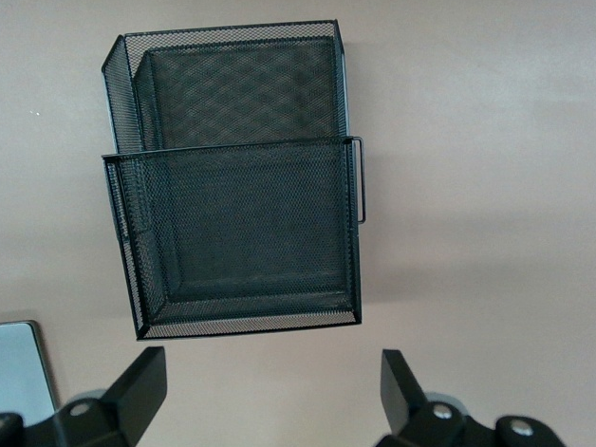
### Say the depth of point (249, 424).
Point (249, 424) sits about 0.594 m away.

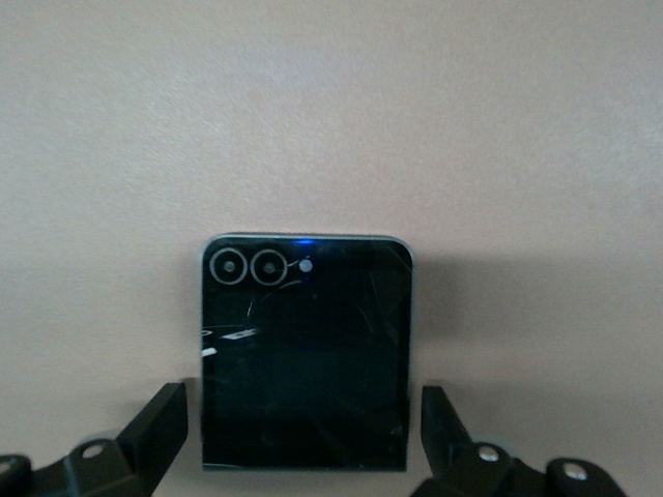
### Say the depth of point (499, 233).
Point (499, 233) sits about 0.149 m away.

